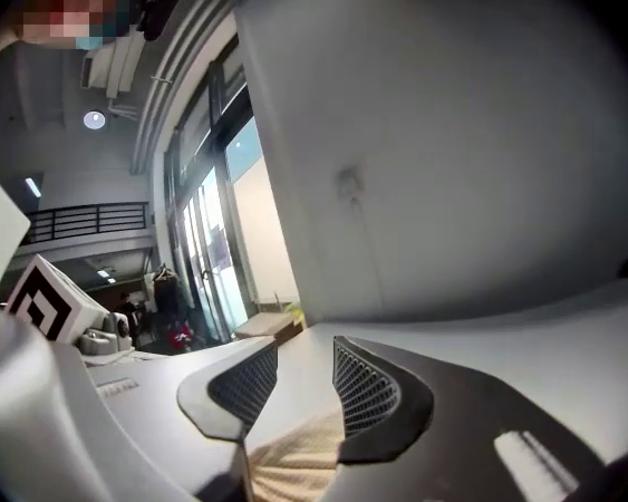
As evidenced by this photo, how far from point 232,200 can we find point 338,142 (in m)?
1.31

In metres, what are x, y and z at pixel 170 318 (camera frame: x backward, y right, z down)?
(-2.124, -2.359, 1.100)

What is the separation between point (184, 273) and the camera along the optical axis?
2574 millimetres

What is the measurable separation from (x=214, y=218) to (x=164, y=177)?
9.372 feet

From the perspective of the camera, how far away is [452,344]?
1.007 ft

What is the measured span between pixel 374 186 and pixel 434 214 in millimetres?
225

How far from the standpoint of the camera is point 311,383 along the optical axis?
0.34 meters

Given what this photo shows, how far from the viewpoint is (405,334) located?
43.0cm

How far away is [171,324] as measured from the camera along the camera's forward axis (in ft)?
6.93

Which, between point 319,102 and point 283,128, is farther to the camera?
point 283,128

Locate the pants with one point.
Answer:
(293, 469)

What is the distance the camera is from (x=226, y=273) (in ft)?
5.64

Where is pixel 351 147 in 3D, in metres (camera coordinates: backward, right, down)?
(-0.588, 0.147, -0.397)

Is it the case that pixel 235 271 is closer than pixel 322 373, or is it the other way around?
pixel 322 373

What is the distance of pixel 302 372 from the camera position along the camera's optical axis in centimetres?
38.9

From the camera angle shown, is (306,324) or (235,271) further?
(235,271)

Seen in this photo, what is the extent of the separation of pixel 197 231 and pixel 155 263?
1701mm

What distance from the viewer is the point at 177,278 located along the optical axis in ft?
8.11
